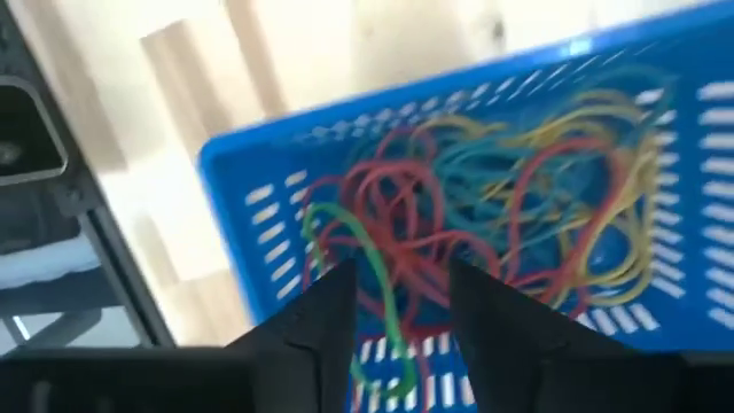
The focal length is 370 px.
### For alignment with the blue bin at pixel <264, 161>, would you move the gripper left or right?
I'd say left.

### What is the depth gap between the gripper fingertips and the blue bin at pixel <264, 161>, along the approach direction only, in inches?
Something like 1.3 inches.

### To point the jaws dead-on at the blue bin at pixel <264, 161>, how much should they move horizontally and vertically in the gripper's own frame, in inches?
Shift 1.9 inches to the left and 1.0 inches up.

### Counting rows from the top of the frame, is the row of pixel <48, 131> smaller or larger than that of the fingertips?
The row number is smaller for pixel <48, 131>.

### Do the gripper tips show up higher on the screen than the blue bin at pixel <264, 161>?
No.

